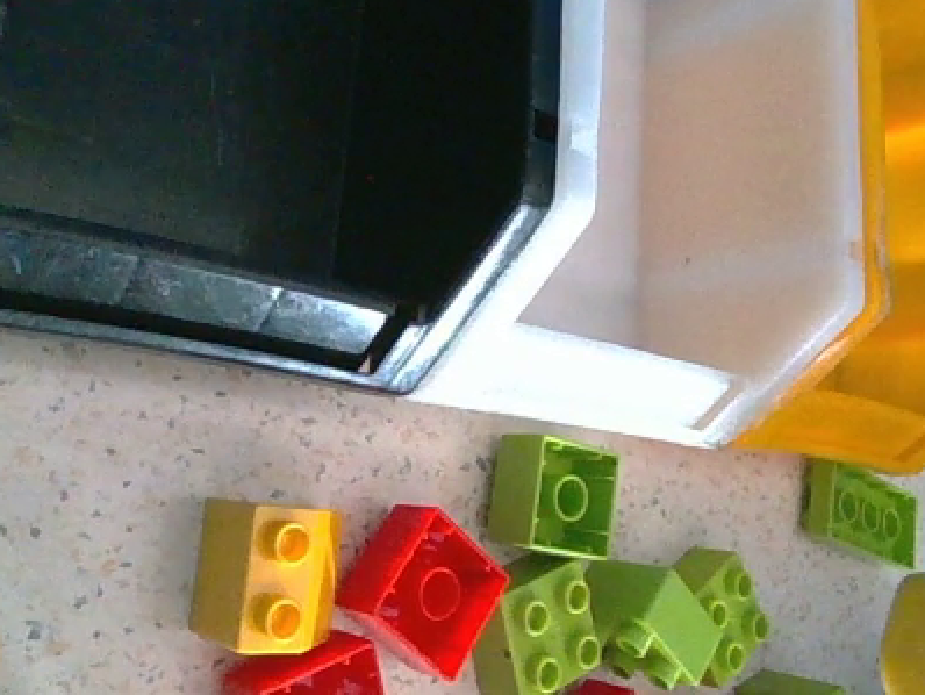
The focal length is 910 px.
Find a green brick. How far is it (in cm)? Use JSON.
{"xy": [556, 496], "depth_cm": 25.6}
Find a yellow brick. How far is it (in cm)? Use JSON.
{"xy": [266, 572], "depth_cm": 19.9}
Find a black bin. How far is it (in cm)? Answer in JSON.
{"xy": [212, 8], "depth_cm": 23.9}
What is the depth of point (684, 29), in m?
0.327
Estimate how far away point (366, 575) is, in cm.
23.0
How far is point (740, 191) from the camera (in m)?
0.292
